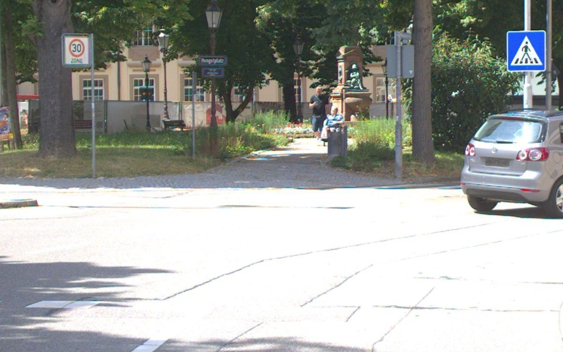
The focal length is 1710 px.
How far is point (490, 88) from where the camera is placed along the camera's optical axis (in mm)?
46577

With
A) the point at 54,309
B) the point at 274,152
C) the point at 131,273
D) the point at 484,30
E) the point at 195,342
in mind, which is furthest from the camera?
the point at 484,30

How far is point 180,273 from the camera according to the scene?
16.6 m

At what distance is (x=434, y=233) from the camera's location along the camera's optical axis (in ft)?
72.7

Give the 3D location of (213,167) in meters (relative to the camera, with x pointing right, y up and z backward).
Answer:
(-1.51, 0.20, -38.32)

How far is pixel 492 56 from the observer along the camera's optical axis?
4743 centimetres

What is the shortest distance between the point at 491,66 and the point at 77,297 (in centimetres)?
3351

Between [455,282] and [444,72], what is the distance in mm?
25561

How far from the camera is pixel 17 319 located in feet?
42.5

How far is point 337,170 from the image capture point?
39374mm

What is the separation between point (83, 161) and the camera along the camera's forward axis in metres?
37.2

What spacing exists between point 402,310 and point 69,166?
2384cm

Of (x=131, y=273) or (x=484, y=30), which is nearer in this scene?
(x=131, y=273)

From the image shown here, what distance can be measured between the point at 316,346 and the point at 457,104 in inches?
1429

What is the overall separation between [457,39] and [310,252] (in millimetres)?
28607

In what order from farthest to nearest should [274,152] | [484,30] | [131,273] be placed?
[484,30] → [274,152] → [131,273]

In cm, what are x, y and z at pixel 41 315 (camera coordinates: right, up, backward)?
(-183, -106, -1318)

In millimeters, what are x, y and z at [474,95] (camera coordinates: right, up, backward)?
(5299, 2196, -46681)

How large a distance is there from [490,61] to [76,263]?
100ft

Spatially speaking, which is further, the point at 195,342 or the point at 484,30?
the point at 484,30

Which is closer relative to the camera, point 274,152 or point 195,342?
point 195,342

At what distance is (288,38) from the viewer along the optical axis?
74.0 m

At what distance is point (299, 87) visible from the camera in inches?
3041
